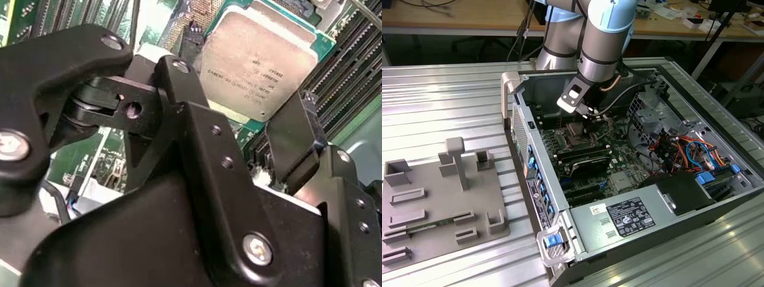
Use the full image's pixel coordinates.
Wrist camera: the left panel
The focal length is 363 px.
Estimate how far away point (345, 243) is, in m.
0.083
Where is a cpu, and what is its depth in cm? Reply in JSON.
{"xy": [259, 63], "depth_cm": 14.5}
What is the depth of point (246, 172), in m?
0.085
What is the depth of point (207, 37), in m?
0.138
